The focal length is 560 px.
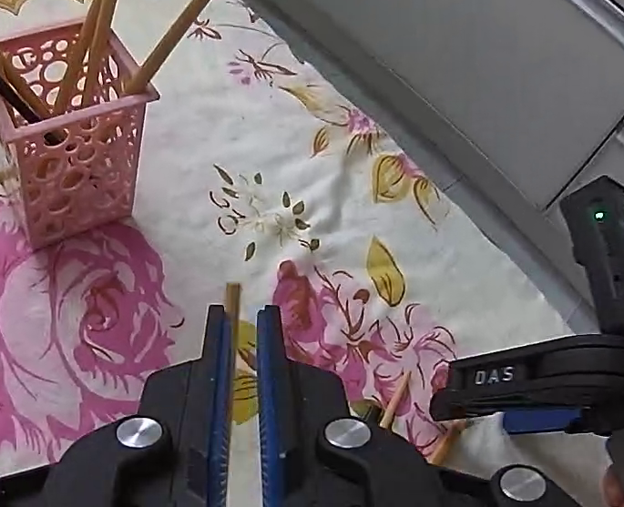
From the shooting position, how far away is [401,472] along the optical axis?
76mm

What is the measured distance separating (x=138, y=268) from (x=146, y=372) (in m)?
0.07

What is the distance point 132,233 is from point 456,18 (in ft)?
2.09

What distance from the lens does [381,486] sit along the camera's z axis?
0.07 meters

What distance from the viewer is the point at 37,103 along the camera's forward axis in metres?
0.26

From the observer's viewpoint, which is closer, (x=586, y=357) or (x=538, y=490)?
(x=538, y=490)

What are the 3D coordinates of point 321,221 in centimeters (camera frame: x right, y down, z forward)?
(0.6, -2.1, 37.0)

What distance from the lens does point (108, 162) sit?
0.28 meters

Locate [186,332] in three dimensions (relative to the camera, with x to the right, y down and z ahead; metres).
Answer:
(-0.068, 0.044, 0.301)

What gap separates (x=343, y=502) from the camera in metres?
0.08

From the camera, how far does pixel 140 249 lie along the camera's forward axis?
0.32 m

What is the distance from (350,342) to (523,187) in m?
0.60

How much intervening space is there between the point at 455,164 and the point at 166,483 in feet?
2.99

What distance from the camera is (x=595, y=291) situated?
212 millimetres

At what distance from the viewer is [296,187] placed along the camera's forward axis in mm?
382

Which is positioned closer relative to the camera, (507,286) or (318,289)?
(318,289)

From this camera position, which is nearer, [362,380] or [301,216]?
[362,380]

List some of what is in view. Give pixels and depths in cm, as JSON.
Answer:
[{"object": "pink perforated holder", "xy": [76, 138], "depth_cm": 24.7}]
